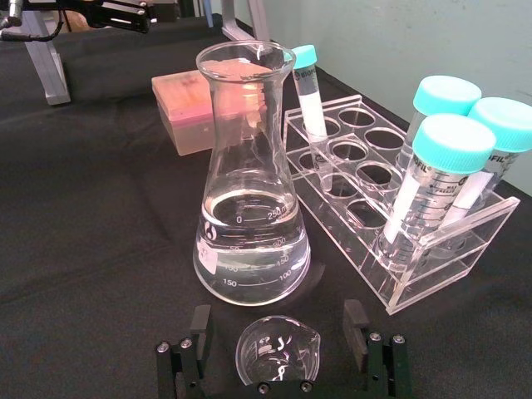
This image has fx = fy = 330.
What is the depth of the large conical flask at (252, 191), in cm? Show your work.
Physical size ≈ 15.9 cm
Opposite edges: (252, 40), (252, 306)
Size in the image = 306 - 40 = 266 px
Distance = focal length × physical size / size in the image = 330 × 15.9 / 266 = 19.7 cm
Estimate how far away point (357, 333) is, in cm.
14.1
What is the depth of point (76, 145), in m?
0.36
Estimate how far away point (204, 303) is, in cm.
22.3
